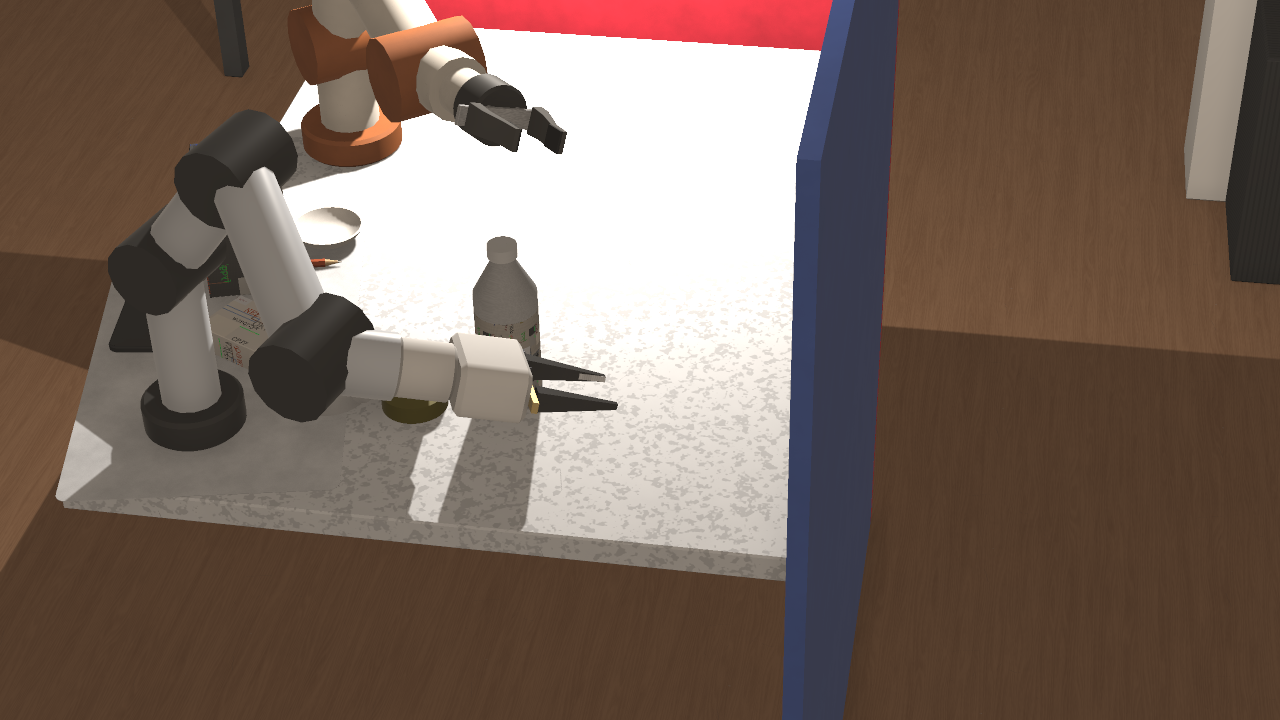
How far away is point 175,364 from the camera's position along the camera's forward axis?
2.180m

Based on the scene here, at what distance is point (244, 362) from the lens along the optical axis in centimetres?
232.7

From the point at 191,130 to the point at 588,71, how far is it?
5.454 feet

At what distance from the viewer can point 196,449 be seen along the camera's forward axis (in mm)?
2215

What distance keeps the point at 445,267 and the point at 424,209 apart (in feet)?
0.413

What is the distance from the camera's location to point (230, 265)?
2417 mm

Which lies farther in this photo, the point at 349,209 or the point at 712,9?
the point at 712,9

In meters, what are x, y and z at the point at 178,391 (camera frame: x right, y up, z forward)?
(-0.455, -0.031, 2.199)

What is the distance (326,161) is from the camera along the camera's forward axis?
8.711ft

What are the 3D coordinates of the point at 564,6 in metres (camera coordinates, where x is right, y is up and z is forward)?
(-0.098, 0.459, 2.894)

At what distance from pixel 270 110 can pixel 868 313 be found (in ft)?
6.371

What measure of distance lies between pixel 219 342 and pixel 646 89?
0.717 m

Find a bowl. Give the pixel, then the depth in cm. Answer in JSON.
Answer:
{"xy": [329, 226], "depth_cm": 254.4}

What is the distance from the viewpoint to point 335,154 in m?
2.644

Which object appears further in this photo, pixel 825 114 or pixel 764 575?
pixel 764 575

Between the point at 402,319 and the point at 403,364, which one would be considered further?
the point at 402,319

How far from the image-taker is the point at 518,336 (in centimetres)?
221.1

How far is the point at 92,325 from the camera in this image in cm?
377.0
